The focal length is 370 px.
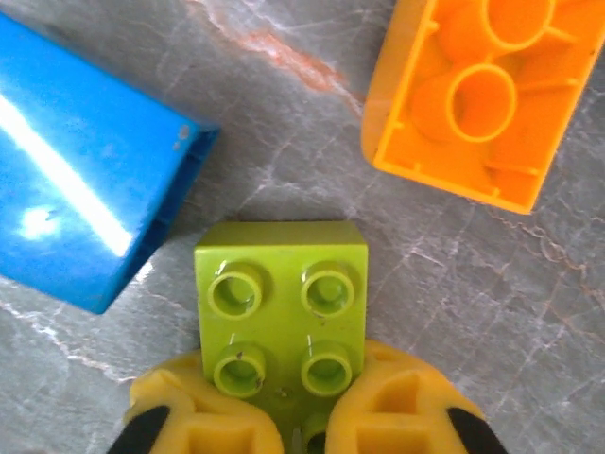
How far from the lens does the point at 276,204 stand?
0.277ft

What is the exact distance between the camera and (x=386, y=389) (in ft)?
0.230

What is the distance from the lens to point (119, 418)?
0.302ft

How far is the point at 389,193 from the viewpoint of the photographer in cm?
8.7

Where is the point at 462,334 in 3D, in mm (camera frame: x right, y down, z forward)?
(42, 30, 99)

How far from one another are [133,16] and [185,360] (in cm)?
7.2

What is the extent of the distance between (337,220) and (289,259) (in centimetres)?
2.1

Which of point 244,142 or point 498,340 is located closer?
point 244,142

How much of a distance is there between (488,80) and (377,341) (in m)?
0.063

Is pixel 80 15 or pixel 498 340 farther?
pixel 498 340

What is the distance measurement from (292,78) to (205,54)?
18mm

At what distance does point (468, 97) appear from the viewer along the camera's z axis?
73 millimetres

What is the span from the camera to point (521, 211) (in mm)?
67

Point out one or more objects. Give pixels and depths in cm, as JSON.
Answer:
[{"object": "lime brick", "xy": [281, 303], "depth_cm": 7.0}]

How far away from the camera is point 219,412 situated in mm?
64

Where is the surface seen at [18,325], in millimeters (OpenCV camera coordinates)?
(-65, 23, 83)

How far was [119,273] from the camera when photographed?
2.07 inches
